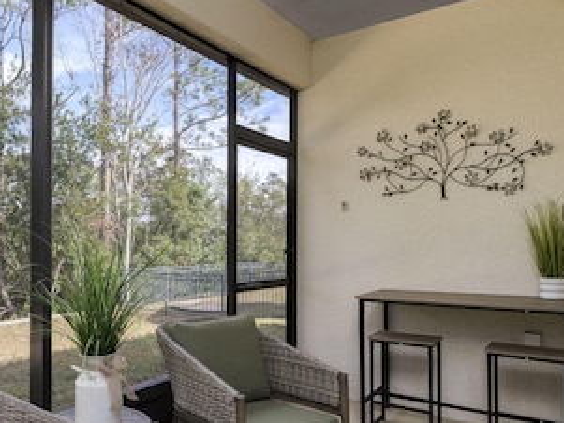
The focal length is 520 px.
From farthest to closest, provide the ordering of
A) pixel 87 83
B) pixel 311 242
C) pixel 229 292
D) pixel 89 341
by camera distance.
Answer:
pixel 311 242, pixel 229 292, pixel 87 83, pixel 89 341

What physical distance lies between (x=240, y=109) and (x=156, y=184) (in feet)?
3.54

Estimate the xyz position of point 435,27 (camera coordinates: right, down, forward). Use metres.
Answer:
(1.03, -1.31, 4.16)

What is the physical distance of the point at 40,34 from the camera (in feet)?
7.36

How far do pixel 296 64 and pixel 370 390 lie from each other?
254cm

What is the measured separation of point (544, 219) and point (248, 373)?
225cm

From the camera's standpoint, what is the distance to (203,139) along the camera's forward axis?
3501 millimetres

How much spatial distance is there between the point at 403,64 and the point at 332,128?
672 mm

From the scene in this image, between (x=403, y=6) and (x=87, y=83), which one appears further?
(x=403, y=6)

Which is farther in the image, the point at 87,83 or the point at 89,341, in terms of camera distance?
the point at 87,83

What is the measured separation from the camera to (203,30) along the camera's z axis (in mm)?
3264

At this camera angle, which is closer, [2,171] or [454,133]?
[2,171]

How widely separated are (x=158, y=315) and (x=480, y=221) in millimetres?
2347

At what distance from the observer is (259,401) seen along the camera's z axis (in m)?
2.67

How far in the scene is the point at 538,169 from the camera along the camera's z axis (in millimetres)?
3862

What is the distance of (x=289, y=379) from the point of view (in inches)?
108

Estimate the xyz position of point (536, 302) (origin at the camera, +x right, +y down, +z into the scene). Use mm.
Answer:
(1442, 554, 3462)

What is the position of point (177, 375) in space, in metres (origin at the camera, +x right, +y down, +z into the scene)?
(-0.51, 0.79, 2.41)

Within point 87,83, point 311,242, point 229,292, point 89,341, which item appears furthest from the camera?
point 311,242

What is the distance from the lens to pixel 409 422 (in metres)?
3.83

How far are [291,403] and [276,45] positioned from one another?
2.55m

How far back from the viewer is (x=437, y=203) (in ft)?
13.4

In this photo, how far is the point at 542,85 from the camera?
3.88 metres
